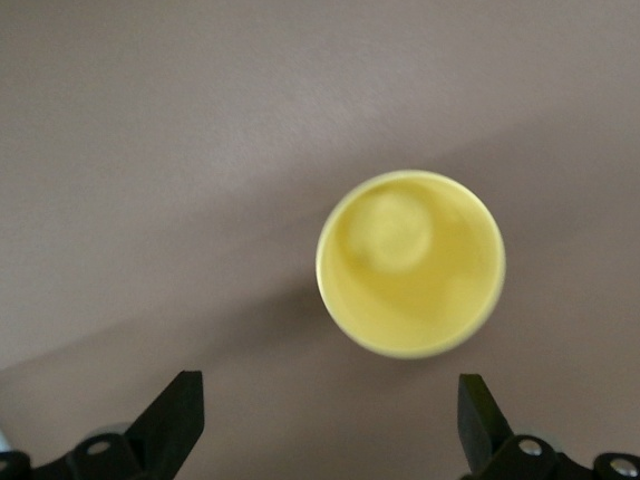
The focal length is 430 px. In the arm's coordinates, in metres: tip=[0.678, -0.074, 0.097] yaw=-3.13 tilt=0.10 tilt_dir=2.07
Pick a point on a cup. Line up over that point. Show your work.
Cup: at (409, 267)
Going straight down, the gripper lands at: (335, 289)
Error right in the picture: about 0.045 m
Error up in the picture: about 0.013 m
Picture right, in the arm's axes = (cos(yaw), sin(yaw)) = (cos(-3.13), sin(-3.13)) = (-1.000, -0.012)
Picture up, in the arm's axes = (-sin(yaw), cos(yaw)) = (0.012, -1.000)
Move = error right * picture right + error up * picture up = 0.045 * (-1.000, -0.012) + 0.013 * (0.012, -1.000) = (-0.045, -0.014) m
Target = tip + move = (0.678, -0.074) + (-0.045, -0.014) = (0.633, -0.088) m
Length of the move = sqrt((-0.045)^2 + (-0.014)^2) = 0.047 m
Already lined up (within 0.02 m)? 0.047 >= 0.02, so no
